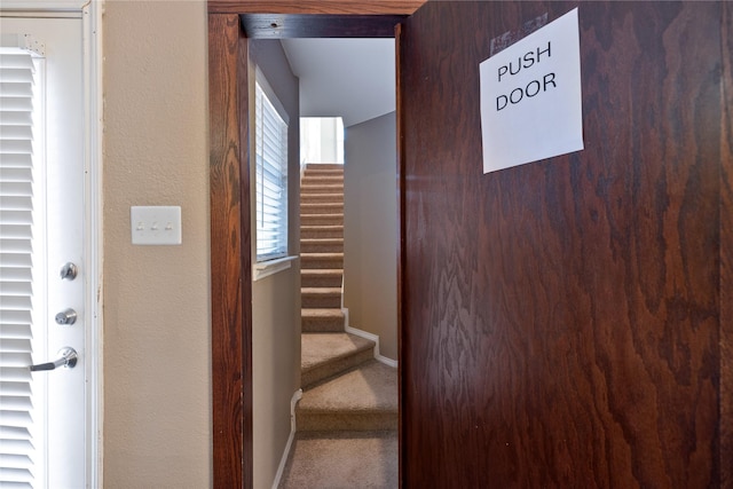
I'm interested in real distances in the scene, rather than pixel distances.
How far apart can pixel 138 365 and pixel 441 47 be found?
1302 mm

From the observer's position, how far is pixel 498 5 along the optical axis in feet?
2.60

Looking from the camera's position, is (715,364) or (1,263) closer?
(715,364)

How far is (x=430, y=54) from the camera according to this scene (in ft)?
3.23

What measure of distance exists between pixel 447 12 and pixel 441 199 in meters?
0.51

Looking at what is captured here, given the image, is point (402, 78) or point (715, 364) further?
point (402, 78)

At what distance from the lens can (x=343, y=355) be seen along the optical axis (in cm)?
273

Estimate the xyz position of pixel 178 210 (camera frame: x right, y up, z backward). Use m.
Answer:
(-0.57, 0.10, -1.03)

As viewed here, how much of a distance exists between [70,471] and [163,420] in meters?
0.29

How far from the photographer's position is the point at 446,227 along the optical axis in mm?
946

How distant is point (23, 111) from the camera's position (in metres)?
0.98

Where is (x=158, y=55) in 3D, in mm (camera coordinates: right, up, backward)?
(-634, 576, -1033)

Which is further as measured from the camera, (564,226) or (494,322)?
(494,322)

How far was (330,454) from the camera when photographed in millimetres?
2037

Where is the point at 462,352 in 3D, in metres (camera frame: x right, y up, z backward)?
(0.25, -0.29, -0.90)

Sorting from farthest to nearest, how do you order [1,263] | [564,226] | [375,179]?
[375,179]
[1,263]
[564,226]

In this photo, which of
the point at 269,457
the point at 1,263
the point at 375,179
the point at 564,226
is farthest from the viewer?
the point at 375,179

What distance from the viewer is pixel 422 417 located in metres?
1.04

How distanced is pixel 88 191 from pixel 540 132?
1.23m

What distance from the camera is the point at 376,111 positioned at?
3033 millimetres

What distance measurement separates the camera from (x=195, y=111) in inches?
41.1

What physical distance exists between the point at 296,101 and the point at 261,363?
176 centimetres

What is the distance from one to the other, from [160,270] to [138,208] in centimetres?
20
